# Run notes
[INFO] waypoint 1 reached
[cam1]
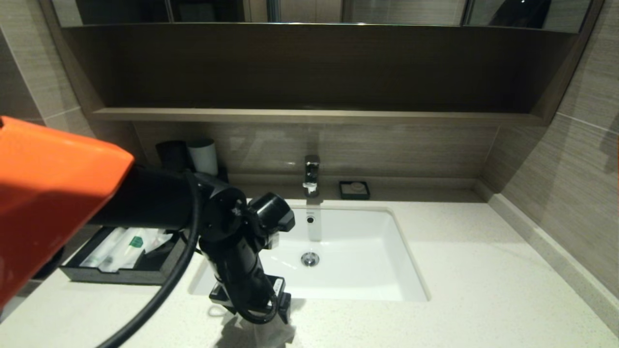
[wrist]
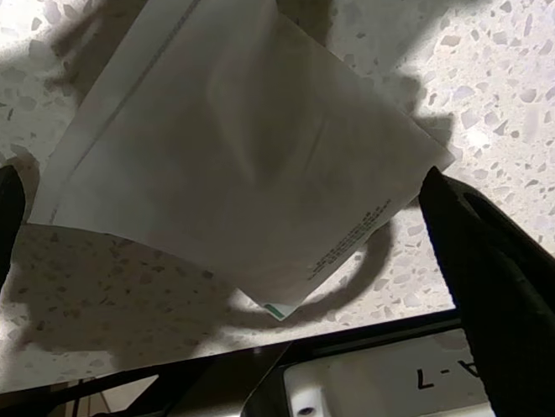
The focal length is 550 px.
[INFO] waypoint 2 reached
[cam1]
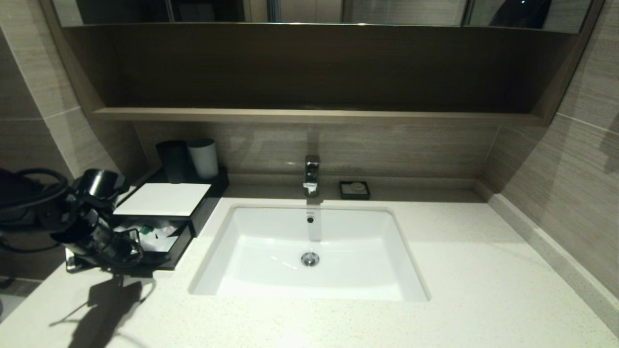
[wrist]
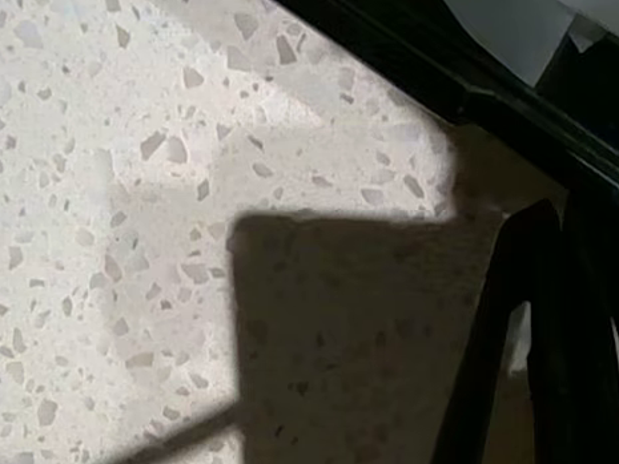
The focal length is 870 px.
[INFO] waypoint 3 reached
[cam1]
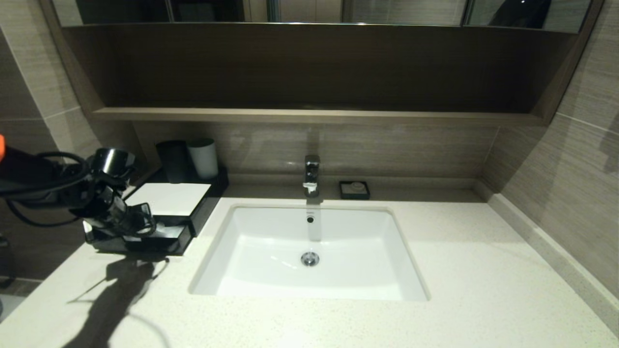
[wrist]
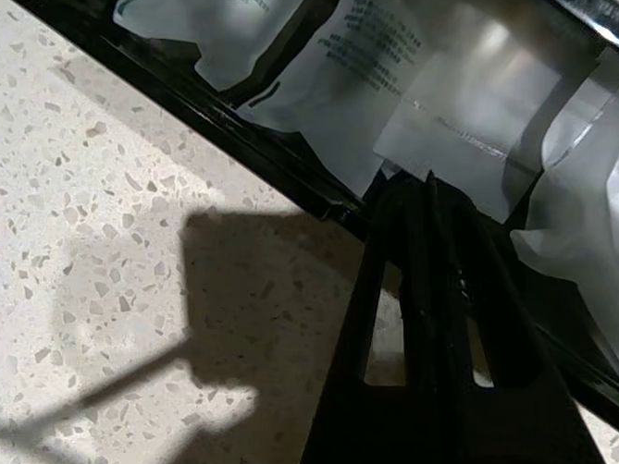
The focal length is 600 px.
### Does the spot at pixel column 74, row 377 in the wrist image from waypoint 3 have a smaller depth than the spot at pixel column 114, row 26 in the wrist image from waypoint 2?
No

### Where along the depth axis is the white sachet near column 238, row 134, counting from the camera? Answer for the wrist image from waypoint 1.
12.2 centimetres

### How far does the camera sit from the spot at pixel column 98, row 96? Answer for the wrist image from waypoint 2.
17.3 centimetres

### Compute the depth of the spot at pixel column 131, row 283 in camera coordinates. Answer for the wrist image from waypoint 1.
16.0 centimetres

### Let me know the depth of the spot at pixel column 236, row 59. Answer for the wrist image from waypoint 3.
17.0 centimetres

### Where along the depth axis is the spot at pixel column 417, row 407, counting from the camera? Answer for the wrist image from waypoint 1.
31.0 centimetres

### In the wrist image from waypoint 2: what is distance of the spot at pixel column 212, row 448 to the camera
17.8 centimetres

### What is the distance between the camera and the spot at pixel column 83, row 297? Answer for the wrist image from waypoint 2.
18.1 centimetres

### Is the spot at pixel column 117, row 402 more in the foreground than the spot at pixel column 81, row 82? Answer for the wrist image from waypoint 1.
No

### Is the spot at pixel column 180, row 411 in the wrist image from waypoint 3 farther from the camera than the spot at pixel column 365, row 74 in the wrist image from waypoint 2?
Yes

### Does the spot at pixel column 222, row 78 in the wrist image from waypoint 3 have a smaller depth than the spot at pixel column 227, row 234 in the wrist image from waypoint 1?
No

